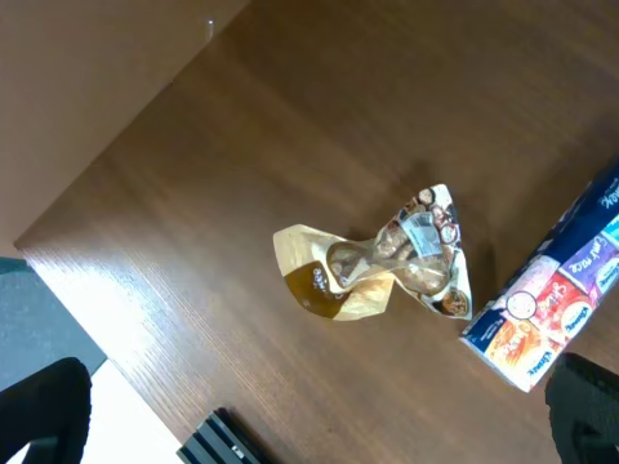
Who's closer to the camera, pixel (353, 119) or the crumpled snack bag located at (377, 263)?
The crumpled snack bag located at (377, 263)
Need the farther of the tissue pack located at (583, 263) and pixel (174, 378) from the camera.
Pixel (174, 378)
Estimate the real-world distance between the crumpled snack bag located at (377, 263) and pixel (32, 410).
15.3 inches
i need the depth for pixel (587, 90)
18.7 inches
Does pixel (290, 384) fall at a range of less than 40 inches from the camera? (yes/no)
Yes
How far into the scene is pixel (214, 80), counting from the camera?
22.9 inches
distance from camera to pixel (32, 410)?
2.8 inches
